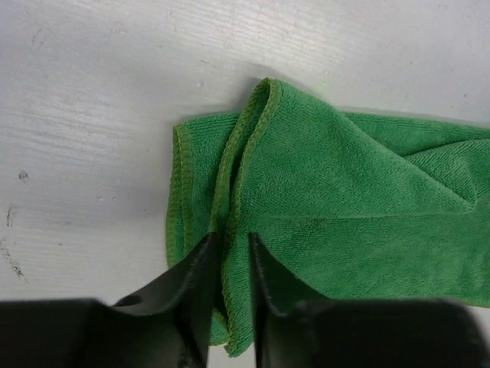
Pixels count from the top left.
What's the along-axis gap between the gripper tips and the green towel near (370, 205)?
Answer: 2.2 cm
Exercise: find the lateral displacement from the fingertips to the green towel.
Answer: 7.6 cm to the right
